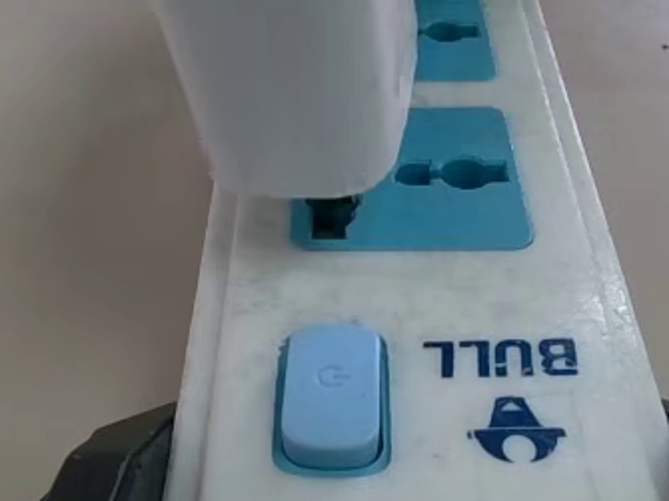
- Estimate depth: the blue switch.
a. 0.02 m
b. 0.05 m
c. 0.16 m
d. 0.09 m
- d
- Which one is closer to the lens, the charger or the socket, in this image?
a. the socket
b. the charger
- b
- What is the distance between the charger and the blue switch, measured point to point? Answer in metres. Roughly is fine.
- 0.04 m
